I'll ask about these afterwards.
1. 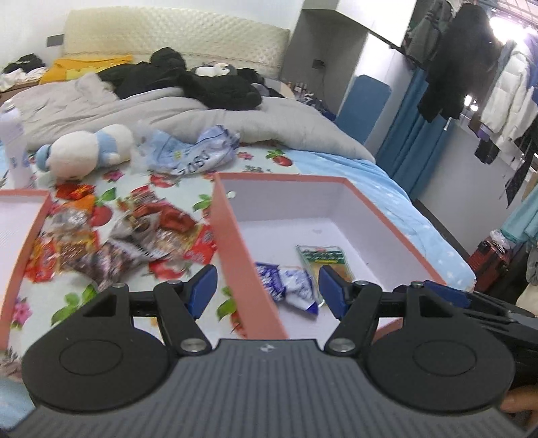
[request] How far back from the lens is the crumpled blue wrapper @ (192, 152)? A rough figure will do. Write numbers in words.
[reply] five hundred seventy-eight millimetres
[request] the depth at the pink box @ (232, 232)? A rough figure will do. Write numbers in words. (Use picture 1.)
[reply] three hundred forty-six millimetres
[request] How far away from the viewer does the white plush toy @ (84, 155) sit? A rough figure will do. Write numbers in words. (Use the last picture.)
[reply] four hundred twenty-six millimetres
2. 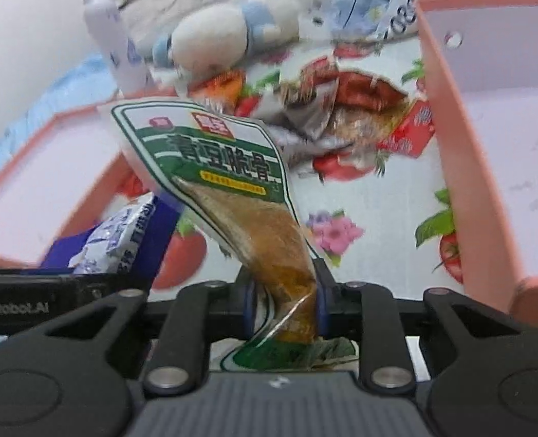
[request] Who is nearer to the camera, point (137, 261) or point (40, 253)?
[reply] point (137, 261)
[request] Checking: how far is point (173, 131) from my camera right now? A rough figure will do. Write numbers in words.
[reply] one hundred thirty-four millimetres
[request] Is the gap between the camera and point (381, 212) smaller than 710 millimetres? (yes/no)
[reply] yes
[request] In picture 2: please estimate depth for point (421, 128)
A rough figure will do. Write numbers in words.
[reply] three hundred fifty-six millimetres
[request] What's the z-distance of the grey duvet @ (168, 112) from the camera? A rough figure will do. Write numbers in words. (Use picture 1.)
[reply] six hundred eighty-one millimetres
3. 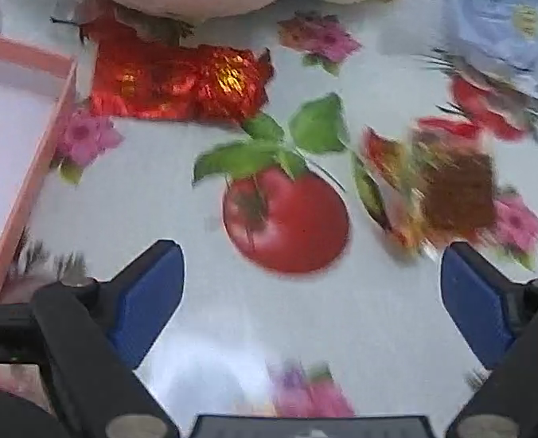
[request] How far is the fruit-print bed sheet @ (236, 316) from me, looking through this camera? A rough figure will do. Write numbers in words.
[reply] two hundred sixty-nine millimetres
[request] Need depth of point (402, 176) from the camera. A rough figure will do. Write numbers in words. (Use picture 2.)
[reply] three hundred nineteen millimetres
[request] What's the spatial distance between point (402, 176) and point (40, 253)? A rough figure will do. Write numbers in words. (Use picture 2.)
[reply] four hundred ten millimetres
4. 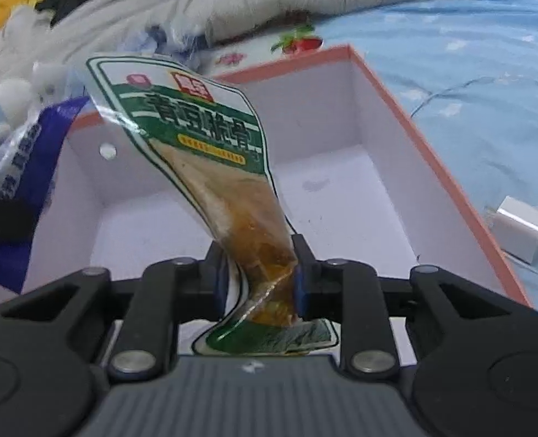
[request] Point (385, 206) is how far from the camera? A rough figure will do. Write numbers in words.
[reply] three hundred fifty-three millimetres
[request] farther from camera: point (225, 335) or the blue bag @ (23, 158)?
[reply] the blue bag @ (23, 158)
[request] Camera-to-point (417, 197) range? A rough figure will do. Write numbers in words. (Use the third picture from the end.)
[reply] two hundred ninety-five millimetres
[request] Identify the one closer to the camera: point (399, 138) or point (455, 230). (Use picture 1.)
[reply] point (455, 230)
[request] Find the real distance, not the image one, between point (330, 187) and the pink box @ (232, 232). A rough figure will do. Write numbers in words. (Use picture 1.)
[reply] two hundred ninety-three millimetres
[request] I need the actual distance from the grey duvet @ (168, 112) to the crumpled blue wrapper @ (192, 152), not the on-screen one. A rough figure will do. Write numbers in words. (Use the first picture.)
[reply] two hundred twenty-five millimetres
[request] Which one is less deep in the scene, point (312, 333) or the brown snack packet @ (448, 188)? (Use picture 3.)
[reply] point (312, 333)
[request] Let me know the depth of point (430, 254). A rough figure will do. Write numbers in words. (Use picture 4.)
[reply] two hundred sixty-six millimetres
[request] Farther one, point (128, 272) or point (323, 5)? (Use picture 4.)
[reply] point (323, 5)
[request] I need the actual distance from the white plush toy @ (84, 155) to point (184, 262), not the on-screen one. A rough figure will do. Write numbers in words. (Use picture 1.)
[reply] three hundred thirty millimetres
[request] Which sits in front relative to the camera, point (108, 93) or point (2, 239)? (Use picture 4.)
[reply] point (108, 93)
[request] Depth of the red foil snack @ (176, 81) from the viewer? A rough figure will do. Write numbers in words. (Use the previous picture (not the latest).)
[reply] three hundred twenty-six millimetres
